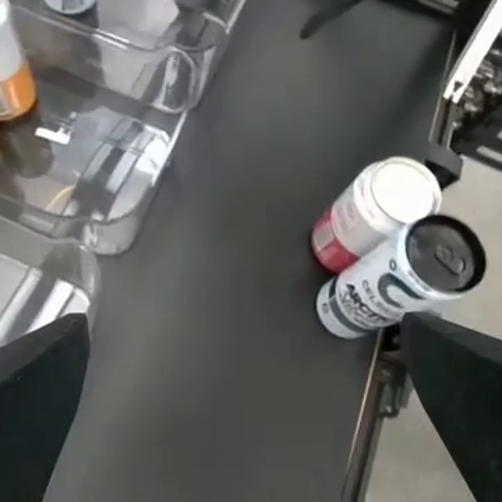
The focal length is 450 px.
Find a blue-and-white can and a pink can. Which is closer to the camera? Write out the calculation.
Blue-and-white can: at (402, 280), depth ≈ 29.5 cm
Pink can: at (367, 209), depth ≈ 34.2 cm
Compare the depths: 29.5 < 34.2
Closer to the camera: blue-and-white can
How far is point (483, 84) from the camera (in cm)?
64.4
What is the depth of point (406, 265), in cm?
28.7
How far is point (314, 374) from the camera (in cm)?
41.1
